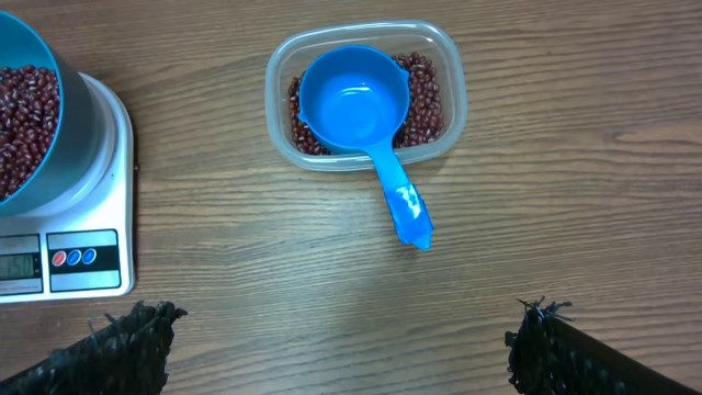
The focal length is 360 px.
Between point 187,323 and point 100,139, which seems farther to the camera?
point 187,323

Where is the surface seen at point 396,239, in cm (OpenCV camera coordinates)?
(4.7, 4.2, 34.2)

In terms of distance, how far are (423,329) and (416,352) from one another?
2.2 cm

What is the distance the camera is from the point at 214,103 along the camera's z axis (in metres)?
0.365

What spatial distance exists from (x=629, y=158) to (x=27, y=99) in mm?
563

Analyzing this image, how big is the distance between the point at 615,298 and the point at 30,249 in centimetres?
55.0

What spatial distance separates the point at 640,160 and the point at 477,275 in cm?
19.7

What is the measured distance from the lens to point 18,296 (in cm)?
33.0

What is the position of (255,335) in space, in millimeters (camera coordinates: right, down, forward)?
(-88, 132, 334)

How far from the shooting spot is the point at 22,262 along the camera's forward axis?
1.083 ft

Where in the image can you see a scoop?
(357, 99)

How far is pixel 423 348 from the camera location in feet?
1.077

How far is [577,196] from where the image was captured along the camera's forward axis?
0.342 m

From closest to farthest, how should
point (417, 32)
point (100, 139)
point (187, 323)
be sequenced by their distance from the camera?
point (417, 32) < point (100, 139) < point (187, 323)

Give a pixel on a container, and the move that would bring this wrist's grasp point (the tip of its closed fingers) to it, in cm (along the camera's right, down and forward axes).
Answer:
[440,66], offset (8.0, -14.6, 21.1)

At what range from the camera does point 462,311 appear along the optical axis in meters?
0.331

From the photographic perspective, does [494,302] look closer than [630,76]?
Yes

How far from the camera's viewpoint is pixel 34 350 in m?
0.338

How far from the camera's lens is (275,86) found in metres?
0.290
